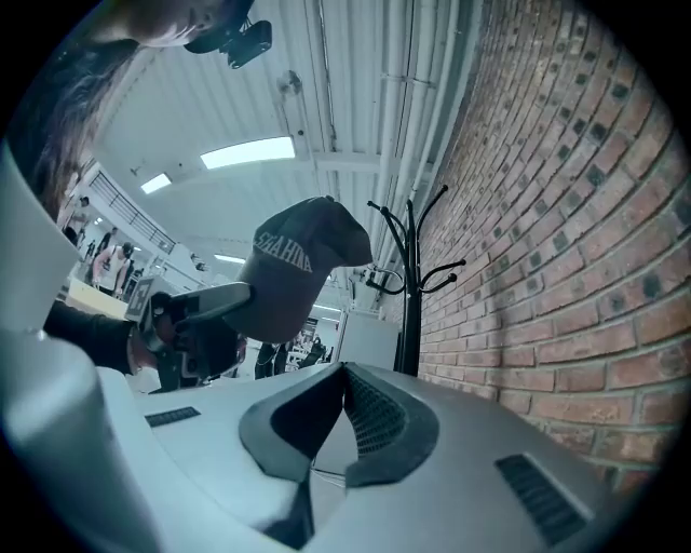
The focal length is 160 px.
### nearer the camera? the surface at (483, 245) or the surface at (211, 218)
the surface at (483, 245)

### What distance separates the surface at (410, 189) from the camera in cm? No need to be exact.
138 cm

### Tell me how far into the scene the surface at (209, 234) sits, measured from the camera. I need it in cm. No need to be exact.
358 cm

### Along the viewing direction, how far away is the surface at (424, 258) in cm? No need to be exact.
127 cm

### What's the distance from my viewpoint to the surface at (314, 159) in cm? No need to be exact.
144 cm

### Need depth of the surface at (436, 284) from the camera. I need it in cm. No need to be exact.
94 cm

